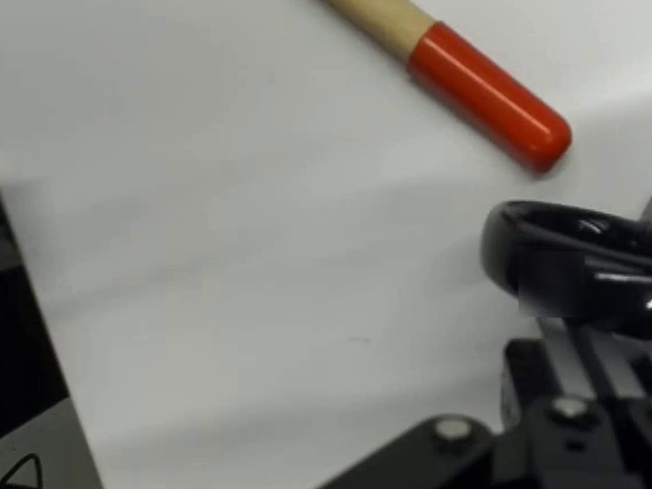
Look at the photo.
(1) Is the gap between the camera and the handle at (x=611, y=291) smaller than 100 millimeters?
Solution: no
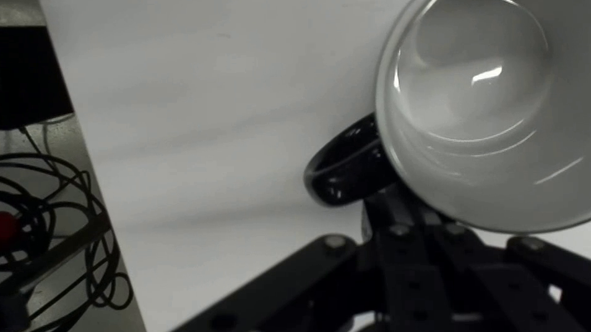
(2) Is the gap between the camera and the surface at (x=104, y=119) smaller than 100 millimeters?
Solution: no
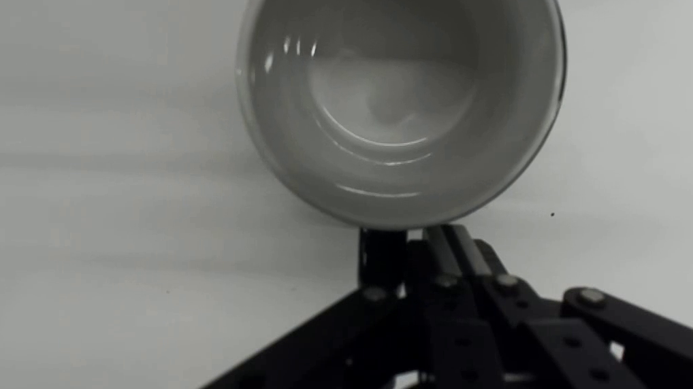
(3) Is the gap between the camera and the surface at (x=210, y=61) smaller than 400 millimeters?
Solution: yes
